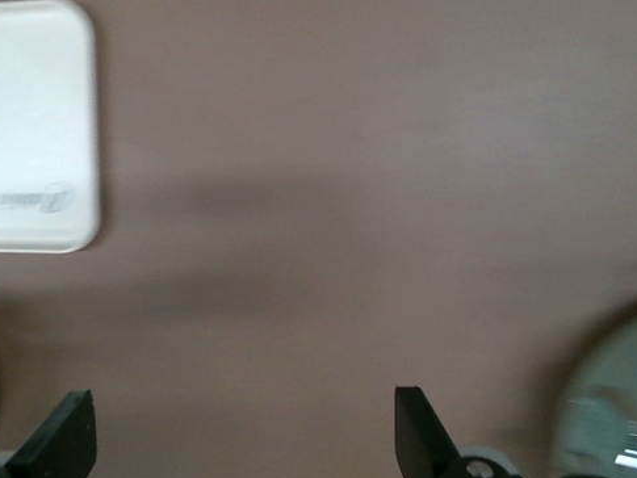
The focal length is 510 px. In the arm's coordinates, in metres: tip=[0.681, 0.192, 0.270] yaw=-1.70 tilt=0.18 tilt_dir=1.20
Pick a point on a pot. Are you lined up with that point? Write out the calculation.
Pot: at (629, 414)
Spot straight below the gripper: (318, 258)
Gap right in the picture ~ 0.214 m
Gap up in the picture ~ -0.091 m
Picture right, in the arm's axes = (cos(yaw), sin(yaw)) = (cos(-1.70), sin(-1.70)) = (-0.129, -0.992)
Picture up, in the arm's axes = (-sin(yaw), cos(yaw)) = (0.992, -0.129)
Move = gap right * picture right + gap up * picture up = 0.214 * (-0.129, -0.992) + (-0.091) * (0.992, -0.129) = (-0.118, -0.201) m
New position = tip + move = (0.681, 0.192) + (-0.118, -0.201) = (0.563, -0.009) m
Distance to move = sqrt((-0.118)**2 + (-0.201)**2) = 0.233 m
Lined up (within 0.02 m)? 0.233 >= 0.02, so no
